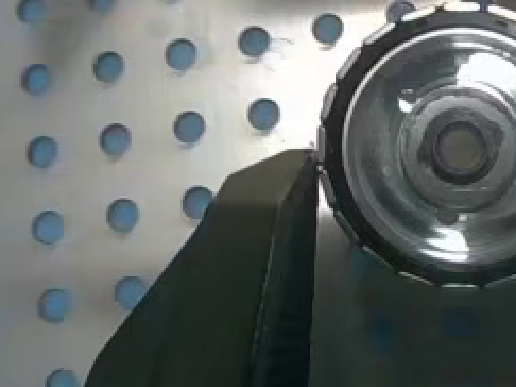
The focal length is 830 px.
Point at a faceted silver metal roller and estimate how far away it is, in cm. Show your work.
Pixel: (461, 135)
Endpoints: (462, 3), (462, 283)
Apparent size = 283 − 3 = 280 px
Real size ≈ 3.7 cm
Depth = focal length × real size / apparent size = 830 × 3.7 / 280 = 11.0 cm
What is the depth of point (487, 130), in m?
0.107
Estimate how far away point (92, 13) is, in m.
0.177
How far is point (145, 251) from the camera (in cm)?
16.6
